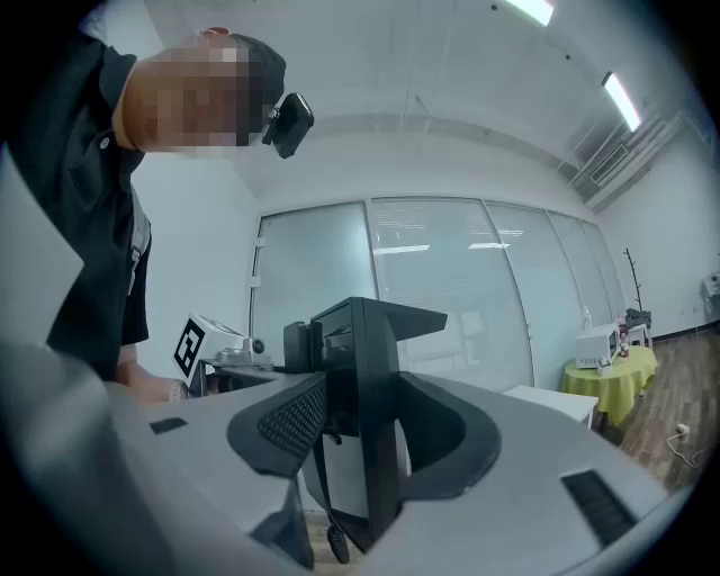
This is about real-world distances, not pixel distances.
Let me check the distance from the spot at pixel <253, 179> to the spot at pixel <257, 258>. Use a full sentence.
distance from the spot at pixel <253, 179> to the spot at pixel <257, 258> is roughly 0.99 metres
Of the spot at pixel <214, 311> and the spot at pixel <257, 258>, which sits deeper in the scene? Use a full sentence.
When the spot at pixel <214, 311> and the spot at pixel <257, 258> are compared by camera distance, the farther is the spot at pixel <257, 258>.
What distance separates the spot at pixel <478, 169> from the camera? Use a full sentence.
The z-distance from the camera to the spot at pixel <478, 169> is 1.48 metres.
